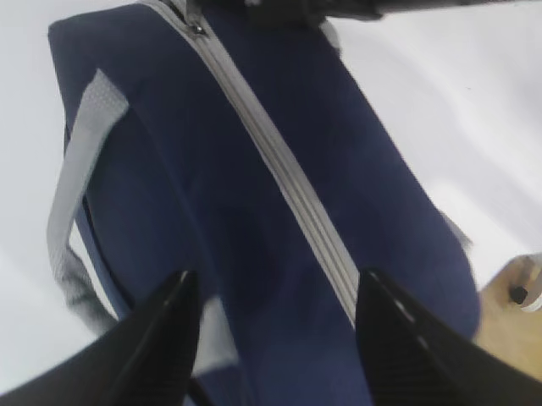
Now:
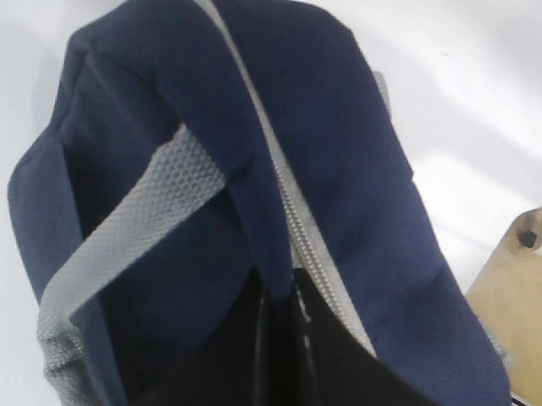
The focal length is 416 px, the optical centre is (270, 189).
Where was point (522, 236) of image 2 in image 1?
[513, 291]
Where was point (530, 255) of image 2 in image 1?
[518, 311]
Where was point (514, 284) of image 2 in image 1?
[496, 337]
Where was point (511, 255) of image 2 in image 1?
[499, 308]
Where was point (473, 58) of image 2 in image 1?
[503, 99]
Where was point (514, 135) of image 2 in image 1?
[529, 181]
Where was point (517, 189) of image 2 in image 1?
[521, 233]
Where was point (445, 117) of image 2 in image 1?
[464, 150]
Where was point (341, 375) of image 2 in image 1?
on the gripper
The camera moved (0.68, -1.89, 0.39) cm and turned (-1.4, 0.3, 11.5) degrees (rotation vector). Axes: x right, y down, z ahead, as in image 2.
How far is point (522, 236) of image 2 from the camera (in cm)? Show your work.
In image 1: (513, 291)
Lens distortion: small
Corrected for the turn = (513, 291) rotated by (1.4, -0.3, -11.5) degrees = (523, 230)
Disparity in y = 230 - 236 = -6 px, too small to triangulate
Depth ≈ 131.5 cm
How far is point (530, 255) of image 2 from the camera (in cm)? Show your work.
In image 1: (518, 311)
Lens distortion: small
Corrected for the turn = (518, 311) rotated by (1.4, -0.3, -11.5) degrees = (532, 249)
Disparity in y = 249 - 255 = -6 px, too small to triangulate
Depth ≈ 132.5 cm
